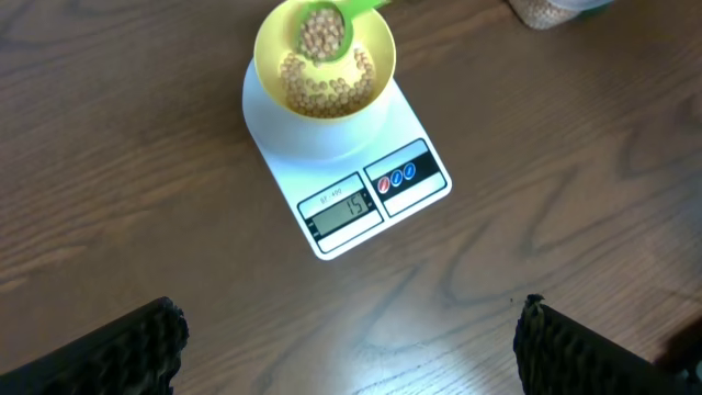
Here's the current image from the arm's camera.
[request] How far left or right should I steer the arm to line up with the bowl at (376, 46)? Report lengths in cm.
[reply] From here, 2.1 cm to the right.
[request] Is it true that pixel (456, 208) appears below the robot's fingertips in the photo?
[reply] No.
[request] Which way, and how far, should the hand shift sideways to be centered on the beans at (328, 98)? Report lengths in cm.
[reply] 2.3 cm to the left.
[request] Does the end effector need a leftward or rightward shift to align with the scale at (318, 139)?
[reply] Hmm, left.
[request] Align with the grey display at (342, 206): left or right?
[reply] Confirmed: left.
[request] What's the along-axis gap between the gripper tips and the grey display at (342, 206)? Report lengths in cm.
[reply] Around 23.3 cm forward.
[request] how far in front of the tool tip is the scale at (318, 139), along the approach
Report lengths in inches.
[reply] Still 9.6 in.
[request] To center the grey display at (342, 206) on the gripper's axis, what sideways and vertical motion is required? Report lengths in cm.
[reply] Move 1.0 cm to the left and 8.6 cm down.
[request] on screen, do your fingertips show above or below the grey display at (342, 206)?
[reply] The fingertips appear below the grey display at (342, 206) in the frame.
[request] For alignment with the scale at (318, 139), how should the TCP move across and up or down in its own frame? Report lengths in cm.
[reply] In the gripper's frame, pointing the fingers straight at the scale at (318, 139) calls for a shift of 3.2 cm to the left and 2.3 cm down.
